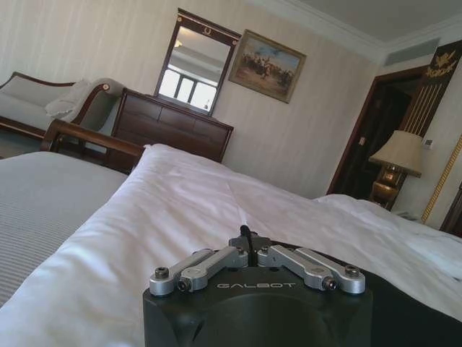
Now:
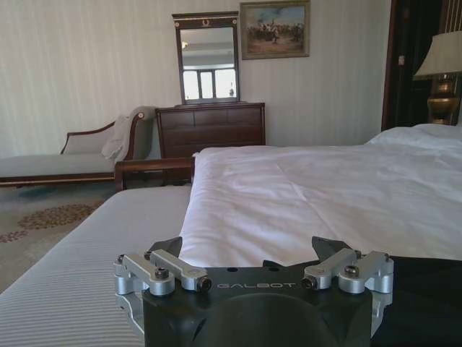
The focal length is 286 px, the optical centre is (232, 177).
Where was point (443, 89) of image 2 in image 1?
[388, 178]
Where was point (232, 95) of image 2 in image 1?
[205, 109]
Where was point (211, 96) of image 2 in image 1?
[185, 101]
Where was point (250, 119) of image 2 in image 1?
[215, 137]
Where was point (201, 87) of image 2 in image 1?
[179, 90]
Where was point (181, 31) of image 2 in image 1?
[181, 28]
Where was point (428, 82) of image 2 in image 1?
[378, 168]
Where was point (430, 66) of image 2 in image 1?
[385, 154]
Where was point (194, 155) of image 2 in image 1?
[145, 146]
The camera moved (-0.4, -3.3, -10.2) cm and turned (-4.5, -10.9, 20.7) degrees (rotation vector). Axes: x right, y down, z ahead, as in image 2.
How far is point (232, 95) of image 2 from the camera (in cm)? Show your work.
Same point in image 1: (205, 109)
Lens distortion: small
Without the rotation = (205, 109) rotated by (4.5, 10.9, -20.7) degrees = (232, 90)
Disparity in y = 90 - 95 = -5 px, too small to triangulate
Depth by eye: about 342.6 cm
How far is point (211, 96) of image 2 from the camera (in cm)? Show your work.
Same point in image 1: (185, 101)
Lens distortion: small
Without the rotation = (185, 101) rotated by (4.5, 10.9, -20.7) degrees = (210, 91)
Disparity in y = 91 - 96 = -5 px, too small to triangulate
Depth by eye: about 342.3 cm
